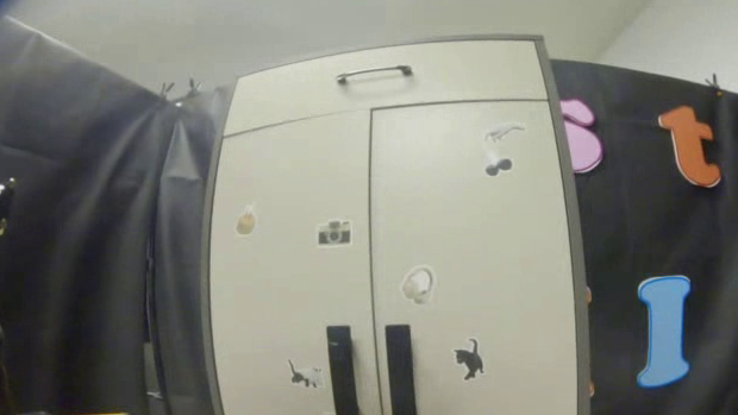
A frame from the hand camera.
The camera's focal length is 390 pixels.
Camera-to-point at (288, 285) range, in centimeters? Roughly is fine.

The distance between the camera and the point at (288, 285) comes out to 52cm.

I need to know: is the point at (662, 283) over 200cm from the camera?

no

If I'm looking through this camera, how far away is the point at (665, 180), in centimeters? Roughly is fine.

The camera is separated from the point at (665, 180) by 77cm.

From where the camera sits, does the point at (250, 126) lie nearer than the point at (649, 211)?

yes

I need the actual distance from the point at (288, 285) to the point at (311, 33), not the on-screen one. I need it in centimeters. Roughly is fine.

distance from the point at (288, 285) to the point at (311, 33) is roughly 227cm

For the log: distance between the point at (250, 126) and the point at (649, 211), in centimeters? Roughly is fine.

Going straight from the point at (250, 126) to the point at (649, 211) covers 91cm.

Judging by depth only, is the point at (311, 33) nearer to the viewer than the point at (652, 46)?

no

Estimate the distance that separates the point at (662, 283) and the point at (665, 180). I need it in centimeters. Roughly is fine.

A string stretched from the point at (662, 283) to the point at (665, 180) would measure 32cm.

